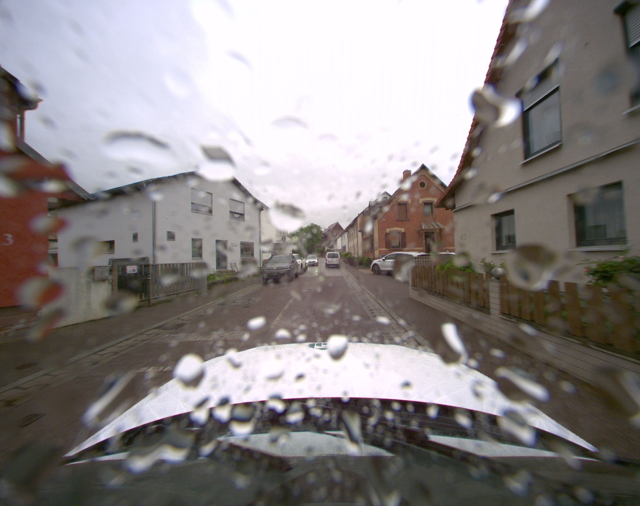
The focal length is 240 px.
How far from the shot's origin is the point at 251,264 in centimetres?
1949

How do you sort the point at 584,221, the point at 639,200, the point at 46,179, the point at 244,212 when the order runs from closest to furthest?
the point at 639,200, the point at 584,221, the point at 46,179, the point at 244,212

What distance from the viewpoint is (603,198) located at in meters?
4.06

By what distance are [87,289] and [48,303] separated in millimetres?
719

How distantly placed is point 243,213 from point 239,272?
455 centimetres

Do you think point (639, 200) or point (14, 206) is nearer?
point (639, 200)

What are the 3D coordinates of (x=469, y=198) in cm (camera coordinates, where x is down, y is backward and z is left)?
(-159, -731, -443)

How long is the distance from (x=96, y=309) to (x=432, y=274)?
27.7ft

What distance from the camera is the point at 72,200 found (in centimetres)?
547

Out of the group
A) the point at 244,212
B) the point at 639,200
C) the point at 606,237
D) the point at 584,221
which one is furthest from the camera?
the point at 244,212

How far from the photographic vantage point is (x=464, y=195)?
24.8 ft

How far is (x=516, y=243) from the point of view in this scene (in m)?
5.48

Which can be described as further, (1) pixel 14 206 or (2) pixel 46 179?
(2) pixel 46 179

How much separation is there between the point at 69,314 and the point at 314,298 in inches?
247

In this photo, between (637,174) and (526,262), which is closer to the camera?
(637,174)

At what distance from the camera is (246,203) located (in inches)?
756

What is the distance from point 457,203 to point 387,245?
52.4ft

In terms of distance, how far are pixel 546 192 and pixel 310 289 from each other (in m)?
8.36

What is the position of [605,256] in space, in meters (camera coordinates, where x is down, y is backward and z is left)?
(0.08, -3.62, -4.25)

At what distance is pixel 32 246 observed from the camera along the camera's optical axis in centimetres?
488

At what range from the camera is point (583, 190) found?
4.12 metres

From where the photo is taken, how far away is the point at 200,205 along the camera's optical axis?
1548 centimetres

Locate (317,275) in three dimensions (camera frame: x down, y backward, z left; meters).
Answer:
(1.76, -17.66, 0.54)
